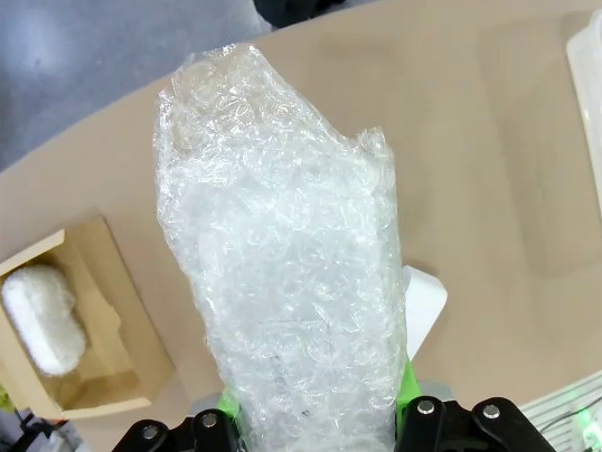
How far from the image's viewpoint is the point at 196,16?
128.1cm

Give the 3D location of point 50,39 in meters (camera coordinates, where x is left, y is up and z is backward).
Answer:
(1.033, 0.779, -1.335)

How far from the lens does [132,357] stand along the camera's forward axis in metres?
0.455

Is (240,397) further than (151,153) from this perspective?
No

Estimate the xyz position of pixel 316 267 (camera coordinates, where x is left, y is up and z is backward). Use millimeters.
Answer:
(-4, -11, -106)

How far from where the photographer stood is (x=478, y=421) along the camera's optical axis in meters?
0.093

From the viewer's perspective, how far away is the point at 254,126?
105 millimetres

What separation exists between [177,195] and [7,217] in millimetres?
596

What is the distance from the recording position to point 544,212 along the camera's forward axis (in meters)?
0.457

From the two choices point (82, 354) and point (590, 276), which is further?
point (82, 354)

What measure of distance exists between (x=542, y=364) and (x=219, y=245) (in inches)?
22.68

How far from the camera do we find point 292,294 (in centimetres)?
10.8

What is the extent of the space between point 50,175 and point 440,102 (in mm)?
525

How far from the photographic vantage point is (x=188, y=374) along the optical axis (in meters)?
0.545

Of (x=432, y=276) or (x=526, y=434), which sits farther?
(x=432, y=276)

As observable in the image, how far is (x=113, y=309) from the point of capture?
0.448 meters

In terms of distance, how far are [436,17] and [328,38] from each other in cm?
13.3

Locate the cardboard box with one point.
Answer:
(125, 359)
